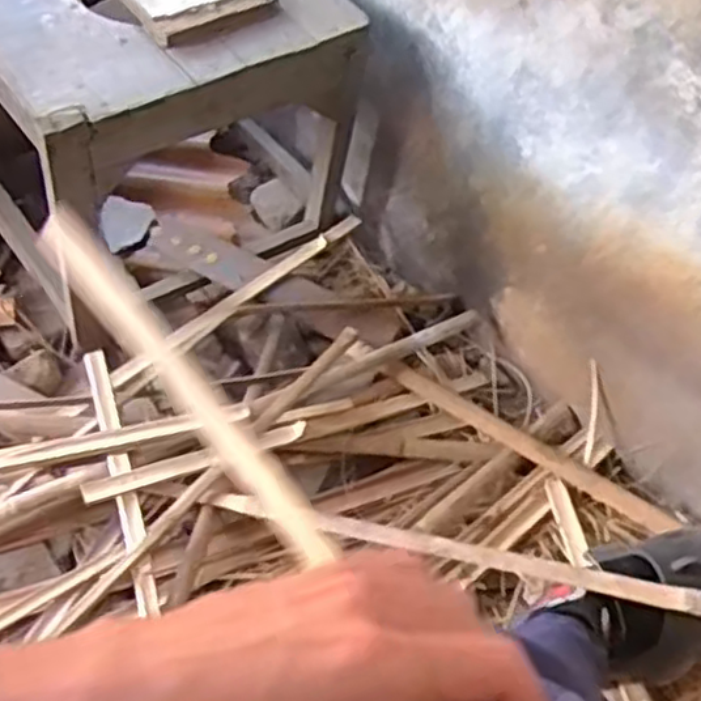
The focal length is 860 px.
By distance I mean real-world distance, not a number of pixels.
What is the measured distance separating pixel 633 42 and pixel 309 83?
1.235 ft

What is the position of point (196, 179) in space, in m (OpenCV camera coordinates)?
(-0.251, -0.279, 1.382)

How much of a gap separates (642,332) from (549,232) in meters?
0.157

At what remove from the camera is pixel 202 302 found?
1.243 metres

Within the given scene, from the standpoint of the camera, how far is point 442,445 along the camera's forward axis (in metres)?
1.134

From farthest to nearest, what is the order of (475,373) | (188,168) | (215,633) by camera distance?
(188,168), (475,373), (215,633)

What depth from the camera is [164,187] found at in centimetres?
138.8

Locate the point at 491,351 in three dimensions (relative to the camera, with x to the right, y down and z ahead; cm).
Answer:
(19.6, -0.1, 123.3)

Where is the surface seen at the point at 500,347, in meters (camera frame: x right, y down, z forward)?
(0.208, -0.006, 1.225)

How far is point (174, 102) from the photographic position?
91.7cm

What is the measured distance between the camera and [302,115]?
54.94 inches

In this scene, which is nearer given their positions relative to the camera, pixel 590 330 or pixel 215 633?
pixel 215 633

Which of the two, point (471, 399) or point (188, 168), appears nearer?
point (471, 399)

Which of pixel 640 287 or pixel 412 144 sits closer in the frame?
pixel 640 287

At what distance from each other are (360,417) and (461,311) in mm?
230

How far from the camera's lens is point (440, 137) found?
111.2 cm

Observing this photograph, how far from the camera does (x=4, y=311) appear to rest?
45.56 inches

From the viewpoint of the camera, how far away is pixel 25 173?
1332 mm

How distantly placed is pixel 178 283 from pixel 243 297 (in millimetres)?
113

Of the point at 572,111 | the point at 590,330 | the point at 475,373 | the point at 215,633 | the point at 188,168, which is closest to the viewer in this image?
the point at 215,633

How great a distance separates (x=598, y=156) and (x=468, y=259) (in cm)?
29.3

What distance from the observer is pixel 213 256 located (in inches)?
47.92

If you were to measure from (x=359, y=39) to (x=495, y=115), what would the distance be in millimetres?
184
